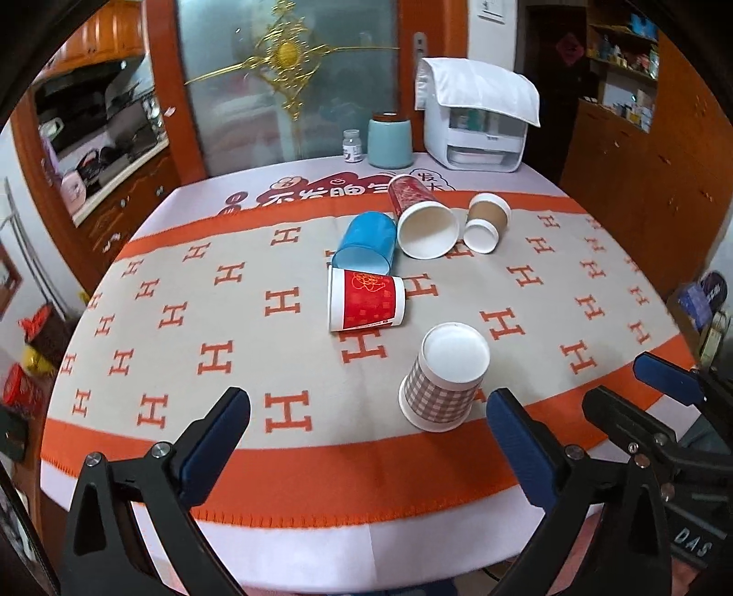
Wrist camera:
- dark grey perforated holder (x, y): Not in this picture
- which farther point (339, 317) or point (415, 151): Point (415, 151)
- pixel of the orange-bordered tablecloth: (283, 463)
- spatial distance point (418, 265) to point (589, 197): 81.1 inches
